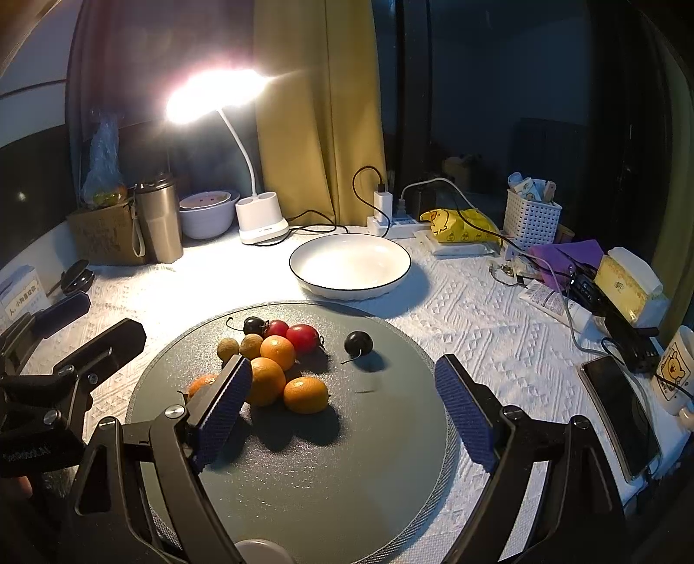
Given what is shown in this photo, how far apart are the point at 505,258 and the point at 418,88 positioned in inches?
15.69

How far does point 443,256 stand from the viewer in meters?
0.451

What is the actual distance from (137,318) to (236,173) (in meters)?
0.353

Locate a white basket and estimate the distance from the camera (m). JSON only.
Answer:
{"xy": [532, 217], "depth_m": 0.403}

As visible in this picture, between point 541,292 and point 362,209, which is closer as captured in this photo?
point 541,292

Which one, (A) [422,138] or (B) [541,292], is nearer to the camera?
(B) [541,292]

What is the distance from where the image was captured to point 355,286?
1.212 ft

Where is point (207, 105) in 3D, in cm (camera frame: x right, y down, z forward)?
(-21.7, -28.4, 31.6)

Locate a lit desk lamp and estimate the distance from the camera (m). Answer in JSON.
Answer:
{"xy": [260, 221], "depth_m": 0.528}

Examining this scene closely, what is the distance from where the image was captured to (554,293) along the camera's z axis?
301 mm

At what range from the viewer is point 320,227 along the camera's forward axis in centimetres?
57.2

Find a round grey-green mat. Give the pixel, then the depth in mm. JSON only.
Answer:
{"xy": [347, 476], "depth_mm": 159}

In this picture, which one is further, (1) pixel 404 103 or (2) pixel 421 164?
(2) pixel 421 164

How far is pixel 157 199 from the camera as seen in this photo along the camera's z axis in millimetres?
361

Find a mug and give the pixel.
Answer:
(674, 369)

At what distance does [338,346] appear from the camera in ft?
0.905

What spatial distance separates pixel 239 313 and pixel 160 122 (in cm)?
52.4

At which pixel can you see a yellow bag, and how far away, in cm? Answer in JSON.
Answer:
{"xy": [460, 225], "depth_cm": 43.0}

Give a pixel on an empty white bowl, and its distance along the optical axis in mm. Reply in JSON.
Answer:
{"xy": [348, 266], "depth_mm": 416}

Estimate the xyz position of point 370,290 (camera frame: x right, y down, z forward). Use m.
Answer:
(0.032, 0.007, 0.318)

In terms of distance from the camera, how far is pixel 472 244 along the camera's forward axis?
0.443m

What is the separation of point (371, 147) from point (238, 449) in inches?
20.09

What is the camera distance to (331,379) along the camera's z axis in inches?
9.40
